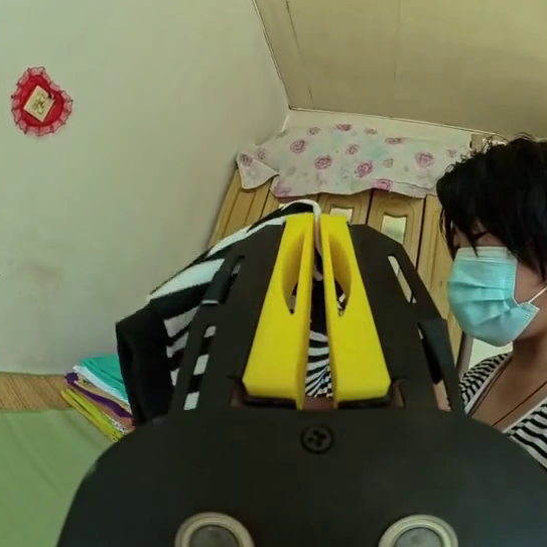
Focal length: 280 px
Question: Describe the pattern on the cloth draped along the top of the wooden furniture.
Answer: It has pink flowers scattered over a pale background.

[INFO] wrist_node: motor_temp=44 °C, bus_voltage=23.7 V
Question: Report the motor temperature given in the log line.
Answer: 44 °C

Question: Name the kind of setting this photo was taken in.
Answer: A room in a home, likely a bedroom

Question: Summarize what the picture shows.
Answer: A black gripper with yellow fingers holds a black and white striped garment in a room, with a person in a face mask on the right and a small pile of folded fabric on the left.

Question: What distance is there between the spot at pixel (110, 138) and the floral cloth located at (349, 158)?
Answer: About 1.72 m apart.

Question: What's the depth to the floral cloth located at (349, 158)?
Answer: Looks like 2.08 m.

